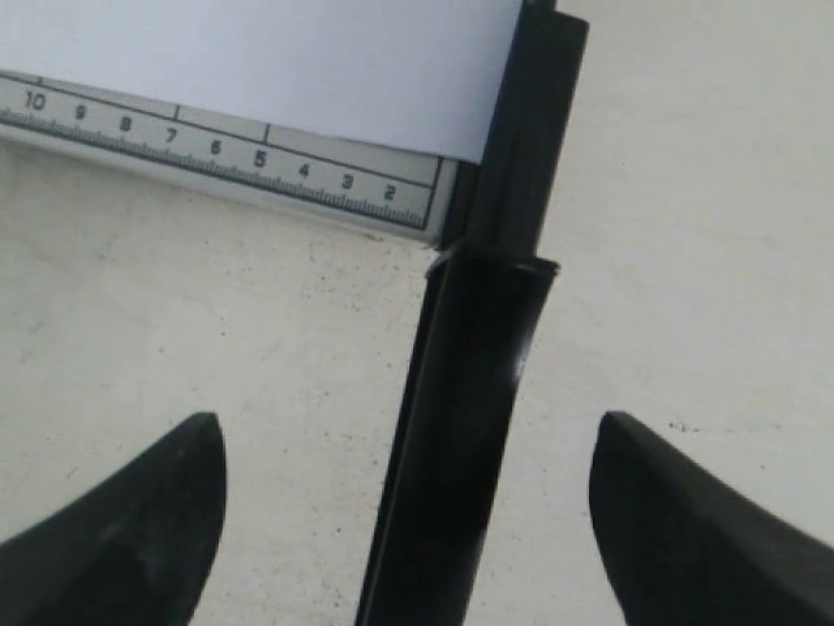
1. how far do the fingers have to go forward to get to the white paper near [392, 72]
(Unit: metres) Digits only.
0.051
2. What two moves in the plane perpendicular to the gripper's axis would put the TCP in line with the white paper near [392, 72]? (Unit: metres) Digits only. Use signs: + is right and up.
(-0.004, 0.066)
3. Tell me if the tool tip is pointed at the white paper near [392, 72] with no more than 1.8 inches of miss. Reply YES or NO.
NO
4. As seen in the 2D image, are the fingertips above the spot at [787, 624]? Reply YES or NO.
YES
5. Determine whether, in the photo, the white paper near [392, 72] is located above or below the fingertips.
above
